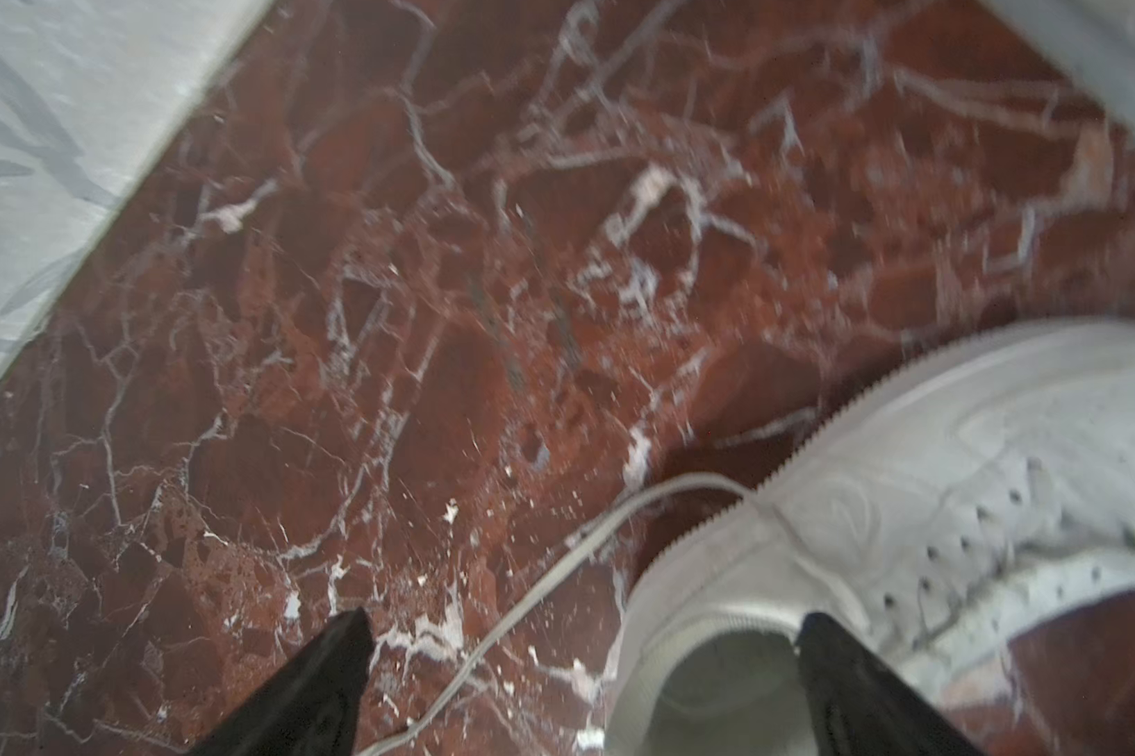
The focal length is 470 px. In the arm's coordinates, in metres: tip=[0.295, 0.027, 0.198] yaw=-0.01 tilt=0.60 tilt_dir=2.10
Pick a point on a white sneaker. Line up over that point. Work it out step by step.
White sneaker: pixel (1026, 476)
Spot straight below the gripper: (680, 468)
Error right in the picture ≈ 0.135 m
Error up in the picture ≈ 0.013 m
Picture right, in the arm's axes = (cos(yaw), sin(yaw)) = (cos(-0.01), sin(-0.01)) = (1.000, -0.010)
Picture up, in the arm's axes = (-sin(yaw), cos(yaw)) = (0.010, 1.000)
Move = error right · picture right + error up · picture up = 0.135 · (1.000, -0.010) + 0.013 · (0.010, 1.000) = (0.135, 0.012) m
Target = tip + move = (0.295, 0.027) + (0.135, 0.012) = (0.430, 0.039) m
Distance to move = √(0.135² + 0.012²) = 0.136 m
Lined up before moving (within 0.02 m)? 0.136 ≥ 0.02, so no
